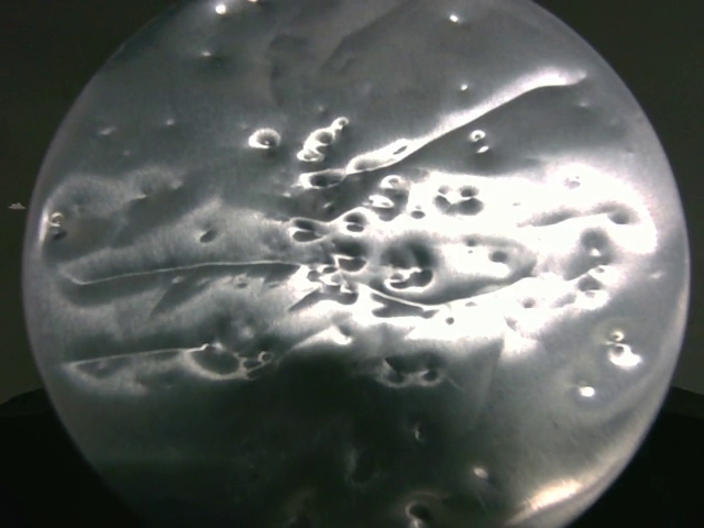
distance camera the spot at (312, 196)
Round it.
6 centimeters

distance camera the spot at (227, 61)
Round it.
6 centimeters

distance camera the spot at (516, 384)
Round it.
6 centimeters

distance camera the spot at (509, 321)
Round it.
6 centimeters

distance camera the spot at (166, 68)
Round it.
6 centimeters

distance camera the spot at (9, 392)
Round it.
15 centimeters

